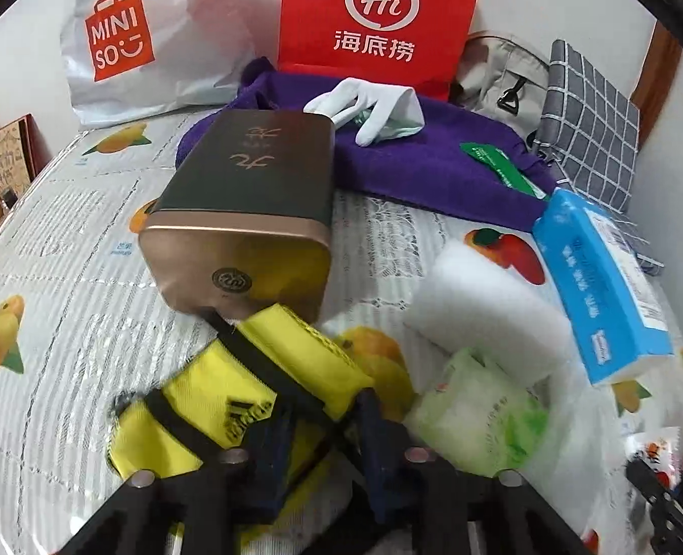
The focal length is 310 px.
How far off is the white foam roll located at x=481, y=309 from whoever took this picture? 0.128 m
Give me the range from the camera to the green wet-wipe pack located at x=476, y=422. 0.114 m
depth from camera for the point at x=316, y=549 0.089 m
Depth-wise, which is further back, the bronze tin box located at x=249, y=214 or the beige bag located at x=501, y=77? the beige bag
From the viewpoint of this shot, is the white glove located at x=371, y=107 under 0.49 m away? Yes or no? yes
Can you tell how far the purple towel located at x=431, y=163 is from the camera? 0.215 m
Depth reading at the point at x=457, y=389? 0.121 m
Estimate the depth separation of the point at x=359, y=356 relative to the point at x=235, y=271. 0.028 m
